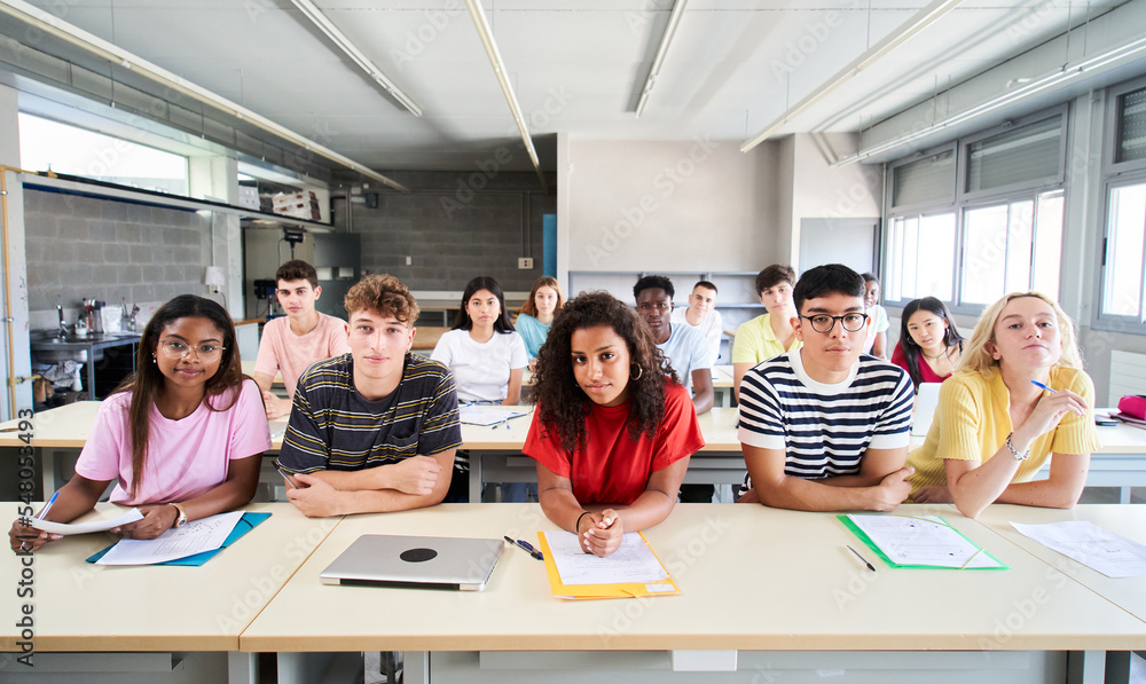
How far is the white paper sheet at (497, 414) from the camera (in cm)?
294.1
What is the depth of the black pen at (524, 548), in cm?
144.1
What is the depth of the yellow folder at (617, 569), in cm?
124.2
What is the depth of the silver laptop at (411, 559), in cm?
131.5
